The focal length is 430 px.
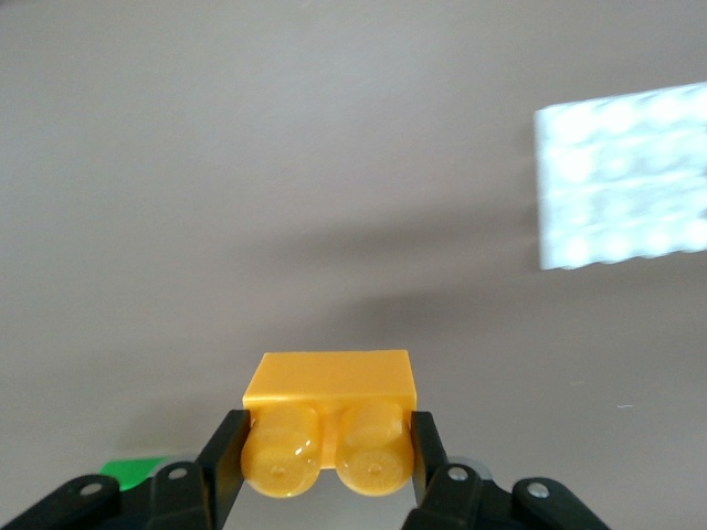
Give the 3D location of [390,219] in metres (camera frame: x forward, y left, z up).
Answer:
(0.344, -0.027, 0.041)

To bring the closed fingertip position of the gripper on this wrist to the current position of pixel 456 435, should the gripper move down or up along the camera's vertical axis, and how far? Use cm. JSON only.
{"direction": "down", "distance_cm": 9.5}

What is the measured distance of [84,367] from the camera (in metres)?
0.385

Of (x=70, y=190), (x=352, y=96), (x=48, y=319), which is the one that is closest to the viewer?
(x=352, y=96)

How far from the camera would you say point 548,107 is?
12.56 inches

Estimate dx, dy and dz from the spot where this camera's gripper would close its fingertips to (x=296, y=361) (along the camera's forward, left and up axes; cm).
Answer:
(1.2, 1.4, 2.5)

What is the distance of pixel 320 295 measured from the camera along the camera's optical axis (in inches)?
14.31

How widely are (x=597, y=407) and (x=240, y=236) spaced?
358 mm

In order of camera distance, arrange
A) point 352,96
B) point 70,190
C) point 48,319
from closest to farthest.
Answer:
point 352,96
point 70,190
point 48,319

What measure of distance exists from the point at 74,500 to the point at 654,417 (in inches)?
18.31

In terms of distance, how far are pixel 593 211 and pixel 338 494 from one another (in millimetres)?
351

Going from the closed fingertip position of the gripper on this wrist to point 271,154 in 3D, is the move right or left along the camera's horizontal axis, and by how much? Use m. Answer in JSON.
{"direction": "left", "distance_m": 0.056}

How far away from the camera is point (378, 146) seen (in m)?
0.327

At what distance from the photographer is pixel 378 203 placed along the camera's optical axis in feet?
1.117

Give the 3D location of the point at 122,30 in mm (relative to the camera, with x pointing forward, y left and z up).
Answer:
(304, 168, 172)

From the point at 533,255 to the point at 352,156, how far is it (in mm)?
168

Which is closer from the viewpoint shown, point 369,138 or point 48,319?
point 369,138

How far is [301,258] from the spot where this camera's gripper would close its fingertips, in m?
0.206

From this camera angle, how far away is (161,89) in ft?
1.035

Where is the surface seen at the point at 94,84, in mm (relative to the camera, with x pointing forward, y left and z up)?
(315, 195, 138)

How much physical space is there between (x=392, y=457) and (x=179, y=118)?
0.292 m

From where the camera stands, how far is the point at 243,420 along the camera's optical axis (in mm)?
148

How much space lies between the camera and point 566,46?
307 mm

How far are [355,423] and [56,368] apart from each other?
0.365 metres

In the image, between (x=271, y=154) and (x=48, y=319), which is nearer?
(x=271, y=154)

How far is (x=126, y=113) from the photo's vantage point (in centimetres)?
32.0
